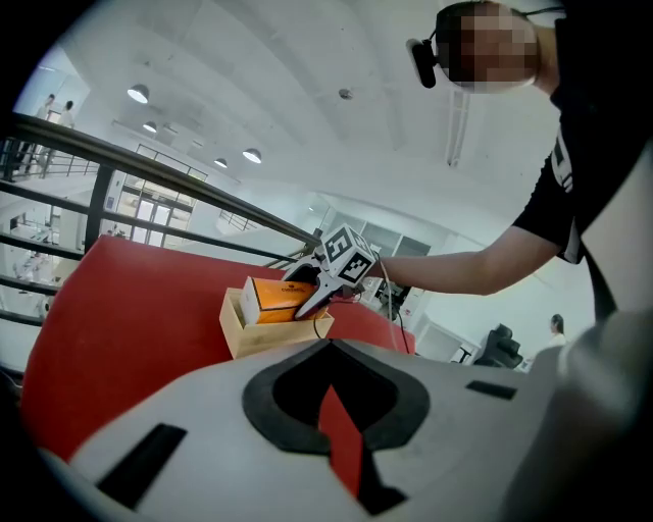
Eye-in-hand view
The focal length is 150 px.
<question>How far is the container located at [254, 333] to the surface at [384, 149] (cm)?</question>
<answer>Best guess: 403.9 cm.</answer>
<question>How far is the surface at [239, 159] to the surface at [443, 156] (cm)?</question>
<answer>Best guess: 717.3 cm.</answer>
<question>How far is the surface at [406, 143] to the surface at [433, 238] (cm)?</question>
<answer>Best guess: 258.7 cm.</answer>
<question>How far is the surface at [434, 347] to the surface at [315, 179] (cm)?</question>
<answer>Best guess: 424.9 cm.</answer>
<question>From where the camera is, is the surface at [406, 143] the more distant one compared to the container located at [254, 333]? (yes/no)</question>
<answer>Yes.</answer>
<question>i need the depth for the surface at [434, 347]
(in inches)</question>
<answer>Roughly 68.5 in.</answer>
